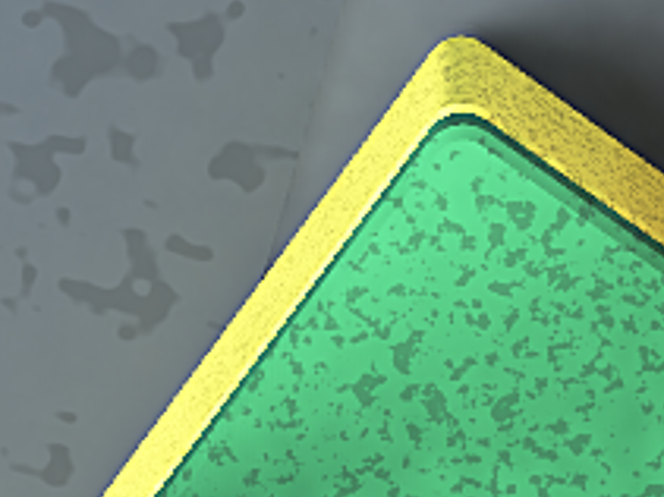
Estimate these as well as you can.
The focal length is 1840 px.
Measured in 3D, the distance from the point at (83, 67) to the point at (228, 423) is 4.6cm.
The distance of the point at (363, 328) from the point at (545, 275) is about 1.6cm.
Looking at the point at (83, 67) and the point at (545, 275), what sits nearer the lens is the point at (545, 275).
Seen from the camera, the point at (363, 328) lies at a depth of 15.2cm.
